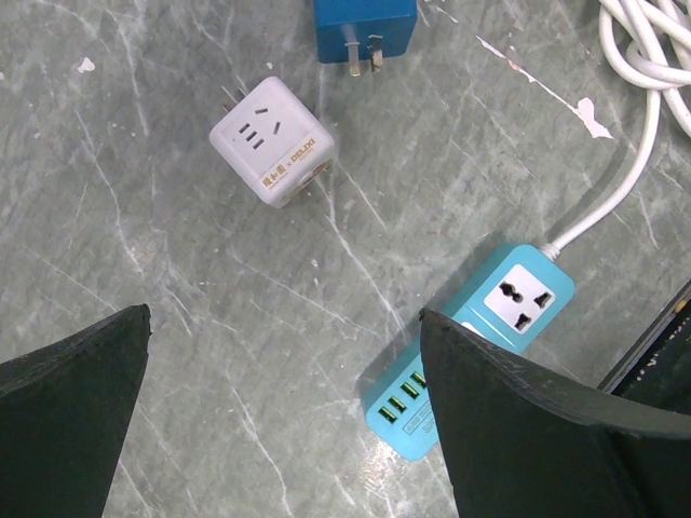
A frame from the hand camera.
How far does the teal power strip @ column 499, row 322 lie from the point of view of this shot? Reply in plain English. The teal power strip @ column 499, row 322 sits about 308 millimetres away.
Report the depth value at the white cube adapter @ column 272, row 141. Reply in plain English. I'd say 274 millimetres.
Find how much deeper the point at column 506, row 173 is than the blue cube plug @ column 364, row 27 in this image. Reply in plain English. The gap is 56 millimetres.
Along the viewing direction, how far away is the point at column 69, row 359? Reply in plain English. Close to 93 millimetres.
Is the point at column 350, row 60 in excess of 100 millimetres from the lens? Yes.
